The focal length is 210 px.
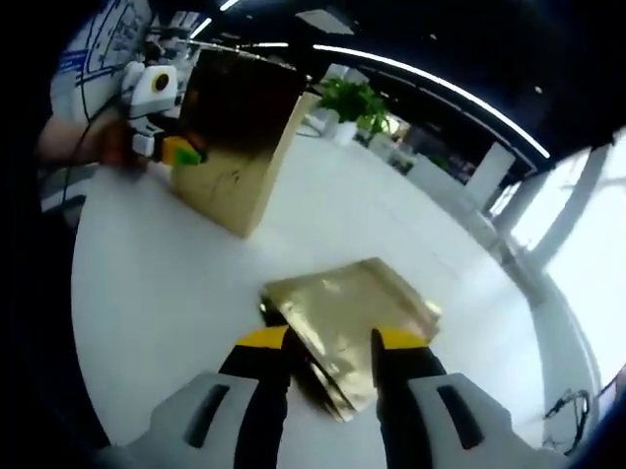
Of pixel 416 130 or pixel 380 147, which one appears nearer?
pixel 380 147

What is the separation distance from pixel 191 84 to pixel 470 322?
516 mm

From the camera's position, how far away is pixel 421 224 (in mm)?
535

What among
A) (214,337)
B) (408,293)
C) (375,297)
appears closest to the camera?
(214,337)

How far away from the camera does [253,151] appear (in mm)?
165

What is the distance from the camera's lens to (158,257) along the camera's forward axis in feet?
0.500

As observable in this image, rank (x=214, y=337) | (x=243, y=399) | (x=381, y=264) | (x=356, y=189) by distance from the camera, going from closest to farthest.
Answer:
1. (x=243, y=399)
2. (x=214, y=337)
3. (x=381, y=264)
4. (x=356, y=189)

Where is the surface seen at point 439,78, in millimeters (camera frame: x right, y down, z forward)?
(2361, -3057, 2626)

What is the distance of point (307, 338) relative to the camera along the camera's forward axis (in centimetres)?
13.6

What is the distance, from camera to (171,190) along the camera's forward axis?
0.720 feet

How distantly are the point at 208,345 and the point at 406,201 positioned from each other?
67.4cm

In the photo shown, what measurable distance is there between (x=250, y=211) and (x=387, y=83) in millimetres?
6037

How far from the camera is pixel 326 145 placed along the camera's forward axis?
76.2 cm

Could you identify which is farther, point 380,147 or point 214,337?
point 380,147

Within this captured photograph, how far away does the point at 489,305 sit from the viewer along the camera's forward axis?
0.348m

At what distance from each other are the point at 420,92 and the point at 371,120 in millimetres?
5087

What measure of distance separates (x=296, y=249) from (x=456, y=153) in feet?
18.926

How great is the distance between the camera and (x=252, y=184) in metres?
0.182

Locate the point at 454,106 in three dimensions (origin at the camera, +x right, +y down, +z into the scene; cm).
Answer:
(337.5, -314.5, 349.1)

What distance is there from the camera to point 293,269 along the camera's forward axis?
217 mm

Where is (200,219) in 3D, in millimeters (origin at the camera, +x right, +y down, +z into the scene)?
(-127, -17, 211)

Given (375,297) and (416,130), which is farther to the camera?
(416,130)

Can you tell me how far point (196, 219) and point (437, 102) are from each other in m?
5.873
